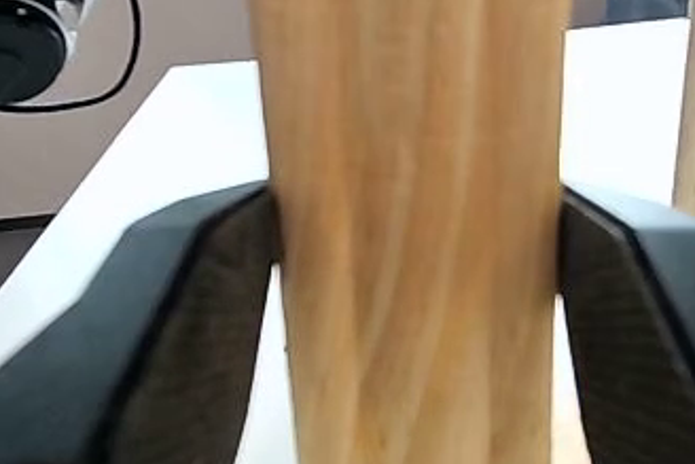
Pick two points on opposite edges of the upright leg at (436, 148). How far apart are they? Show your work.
True size ≈ 4.1 cm
Opposite edges: (270, 148), (558, 148)
Size in pixels = 558 - 270 = 288 px
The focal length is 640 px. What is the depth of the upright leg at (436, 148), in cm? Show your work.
Depth = focal length × true size / size in pixels = 640 × 4.1 / 288 = 9.1 cm
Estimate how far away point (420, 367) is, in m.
0.10
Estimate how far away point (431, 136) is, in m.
0.09
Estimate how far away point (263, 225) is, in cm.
9.3
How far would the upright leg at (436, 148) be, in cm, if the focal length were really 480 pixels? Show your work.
Depth = focal length × true size / size in pixels = 480 × 4.1 / 288 = 6.8 cm
